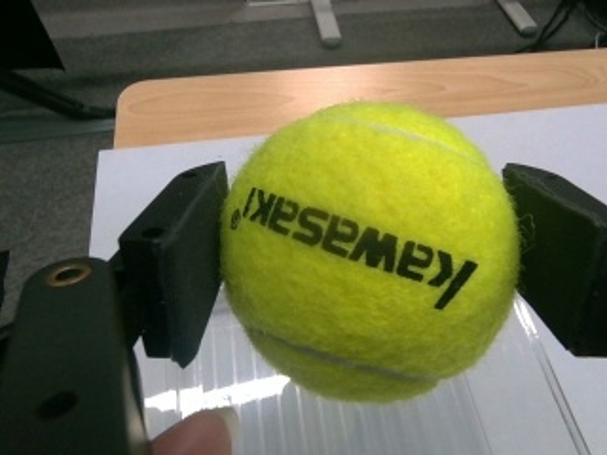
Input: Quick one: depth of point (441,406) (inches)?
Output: 8.4 in
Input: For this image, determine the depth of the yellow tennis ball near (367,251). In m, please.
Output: 0.079 m
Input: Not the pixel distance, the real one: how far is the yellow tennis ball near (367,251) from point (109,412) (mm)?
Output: 49 mm
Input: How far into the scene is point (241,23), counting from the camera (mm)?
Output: 1511 mm
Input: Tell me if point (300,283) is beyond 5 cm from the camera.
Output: Yes
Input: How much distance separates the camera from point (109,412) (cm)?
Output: 5.2 cm
